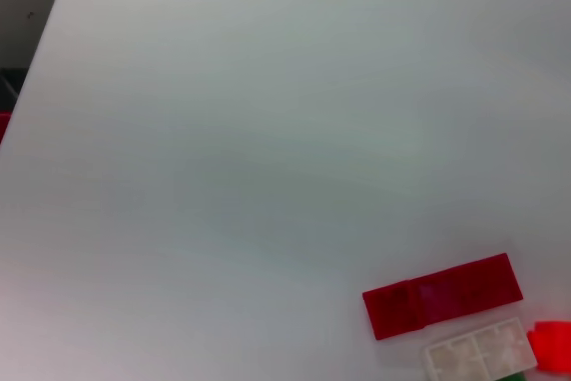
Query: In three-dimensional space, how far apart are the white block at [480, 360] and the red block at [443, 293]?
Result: 2.3 centimetres
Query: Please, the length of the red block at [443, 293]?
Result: 5.0 centimetres
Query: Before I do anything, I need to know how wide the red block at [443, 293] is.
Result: 1.6 centimetres
